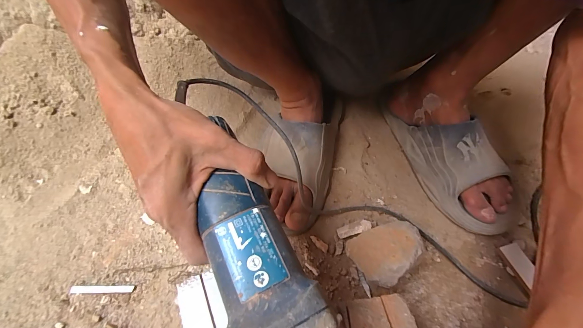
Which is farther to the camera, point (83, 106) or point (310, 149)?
point (83, 106)

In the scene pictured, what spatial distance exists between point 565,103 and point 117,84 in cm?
36.2

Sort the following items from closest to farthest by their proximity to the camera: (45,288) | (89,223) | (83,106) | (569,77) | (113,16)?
(569,77)
(113,16)
(45,288)
(89,223)
(83,106)

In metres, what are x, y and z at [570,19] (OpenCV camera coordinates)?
(0.259, -0.135, 0.250)

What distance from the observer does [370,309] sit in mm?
251

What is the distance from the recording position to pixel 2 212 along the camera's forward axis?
1.188ft

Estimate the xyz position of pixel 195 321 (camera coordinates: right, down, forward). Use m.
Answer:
(-0.084, 0.137, 0.235)

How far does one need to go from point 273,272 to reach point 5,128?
18.54 inches

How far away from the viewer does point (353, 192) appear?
423 mm

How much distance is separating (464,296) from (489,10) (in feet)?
1.111

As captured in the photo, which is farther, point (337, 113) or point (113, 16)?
point (337, 113)

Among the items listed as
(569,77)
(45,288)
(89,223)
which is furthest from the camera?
(89,223)

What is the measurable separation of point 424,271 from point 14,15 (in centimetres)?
74.3

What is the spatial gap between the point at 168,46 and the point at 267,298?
0.519 metres

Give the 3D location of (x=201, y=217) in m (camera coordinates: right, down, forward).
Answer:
(-0.070, 0.041, 0.207)

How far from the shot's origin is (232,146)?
209 mm

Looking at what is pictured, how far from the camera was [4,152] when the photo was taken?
0.385m

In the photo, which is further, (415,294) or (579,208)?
(415,294)

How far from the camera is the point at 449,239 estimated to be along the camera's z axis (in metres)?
0.380

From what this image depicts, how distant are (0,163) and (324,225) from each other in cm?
46.8

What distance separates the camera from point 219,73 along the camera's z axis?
540mm

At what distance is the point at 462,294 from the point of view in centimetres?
33.2

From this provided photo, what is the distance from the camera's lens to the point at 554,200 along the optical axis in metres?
0.208
